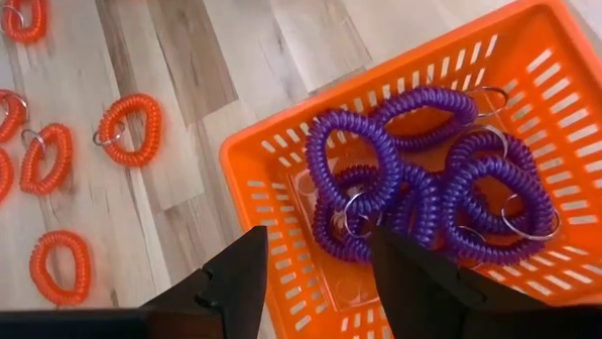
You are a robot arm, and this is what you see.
what side of the gripper is the orange basket at pixel column 521, row 50 on, horizontally speaking, in this image?
Options: left | right
right
Which is it in the photo: is the orange basket at pixel column 521, row 50 to the left or to the right of the orange-red keychain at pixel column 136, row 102?
Options: left | right
right
The orange-red keychain is fixed in place. Closer to the camera or farther from it: which way does the orange basket at pixel column 521, row 50 have to go to reach it?
Options: farther | closer
farther
